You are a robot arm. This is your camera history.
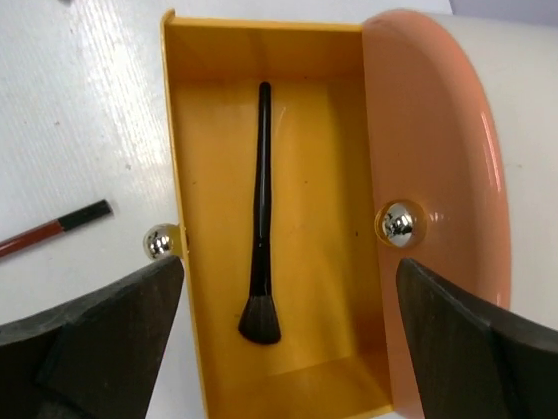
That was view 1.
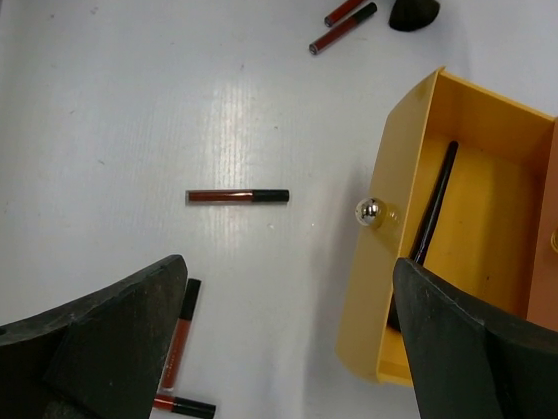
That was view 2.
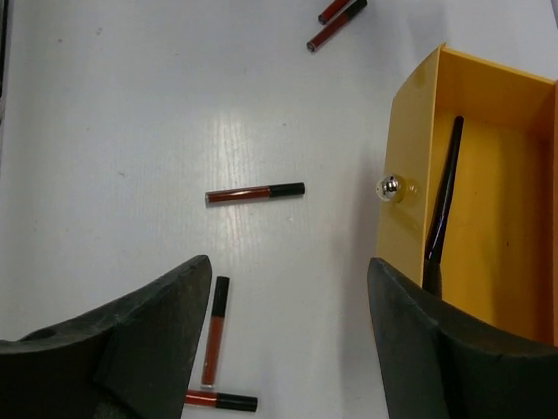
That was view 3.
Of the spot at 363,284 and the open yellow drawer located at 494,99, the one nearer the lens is the open yellow drawer located at 494,99.
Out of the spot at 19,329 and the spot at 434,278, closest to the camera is the spot at 434,278.
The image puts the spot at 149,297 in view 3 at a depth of 103 millimeters.
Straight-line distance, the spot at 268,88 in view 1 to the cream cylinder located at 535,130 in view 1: 170 millimeters.
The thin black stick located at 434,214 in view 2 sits 325 millimeters from the camera.
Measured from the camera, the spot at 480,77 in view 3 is 310 millimeters away.
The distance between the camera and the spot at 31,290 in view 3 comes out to 367 millimeters.
